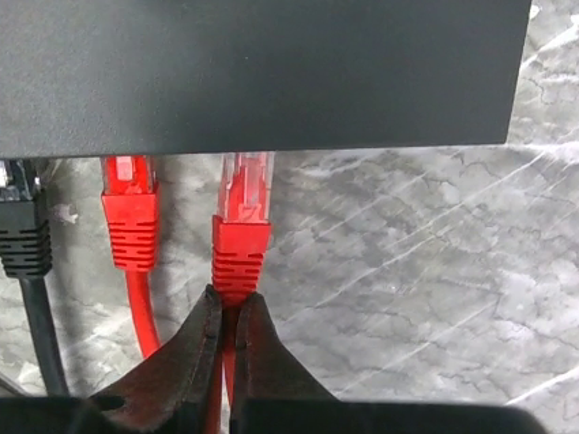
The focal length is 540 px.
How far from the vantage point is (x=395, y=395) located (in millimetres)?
182

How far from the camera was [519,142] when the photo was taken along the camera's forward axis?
0.15 meters

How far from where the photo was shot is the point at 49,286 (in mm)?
150

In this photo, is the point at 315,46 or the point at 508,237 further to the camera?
the point at 508,237

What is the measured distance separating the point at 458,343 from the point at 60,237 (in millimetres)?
128

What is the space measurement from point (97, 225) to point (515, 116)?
11.8 centimetres

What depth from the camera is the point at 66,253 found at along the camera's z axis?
14.7 cm

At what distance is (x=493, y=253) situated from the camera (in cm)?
16.5

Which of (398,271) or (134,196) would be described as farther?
(398,271)

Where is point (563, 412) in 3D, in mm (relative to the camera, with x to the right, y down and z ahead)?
(98, 70, 195)

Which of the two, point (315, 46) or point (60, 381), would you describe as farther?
point (60, 381)

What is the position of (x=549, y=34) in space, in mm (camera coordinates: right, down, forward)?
(66, -46, 142)

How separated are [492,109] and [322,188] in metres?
0.05

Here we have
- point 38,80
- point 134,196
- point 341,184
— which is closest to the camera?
point 38,80

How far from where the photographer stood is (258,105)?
109mm

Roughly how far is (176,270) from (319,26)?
0.263 feet

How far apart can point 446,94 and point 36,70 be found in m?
0.08

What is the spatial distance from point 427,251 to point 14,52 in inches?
4.71

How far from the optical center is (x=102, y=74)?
102 millimetres

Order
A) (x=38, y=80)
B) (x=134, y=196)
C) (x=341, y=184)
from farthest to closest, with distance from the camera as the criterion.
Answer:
(x=341, y=184)
(x=134, y=196)
(x=38, y=80)

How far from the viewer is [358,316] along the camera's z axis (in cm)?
16.8

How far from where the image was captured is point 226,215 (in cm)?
12.6

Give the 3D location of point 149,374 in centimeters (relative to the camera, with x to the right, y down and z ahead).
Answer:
(-2.3, 2.6, 8.6)
